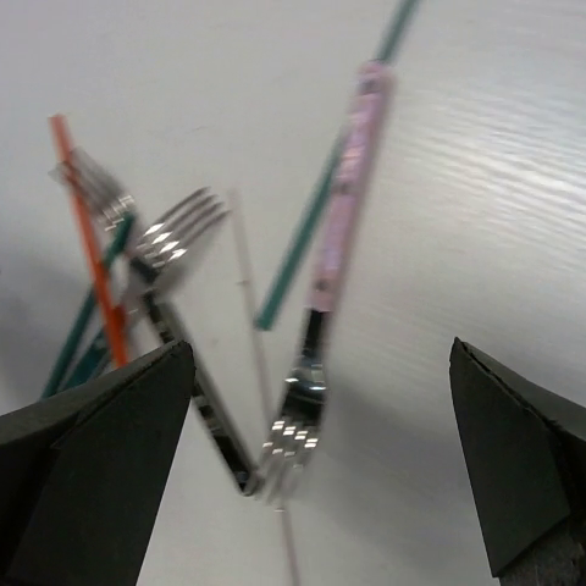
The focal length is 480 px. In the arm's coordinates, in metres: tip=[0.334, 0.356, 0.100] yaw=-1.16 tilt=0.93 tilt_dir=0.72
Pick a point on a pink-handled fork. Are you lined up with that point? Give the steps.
Pink-handled fork: pixel (343, 232)
Where the gripper would land if lowered vertically: (394, 333)
Offset right in the picture: about -0.021 m
Offset up in the picture: about 0.047 m
Picture right, in the arm's axes = (cos(yaw), sin(yaw)) = (cos(-1.16), sin(-1.16)) = (0.399, -0.917)
Picture up, in the arm's axes = (-sin(yaw), cos(yaw)) = (0.917, 0.399)
Move = offset right * picture right + offset up * picture up = -0.021 * (0.399, -0.917) + 0.047 * (0.917, 0.399) = (0.035, 0.038) m
New position = tip + move = (0.334, 0.356) + (0.035, 0.038) = (0.369, 0.394) m
Length of the move = sqrt(0.035^2 + 0.038^2) = 0.052 m
Lined up (within 0.02 m)? 0.052 >= 0.02, so no
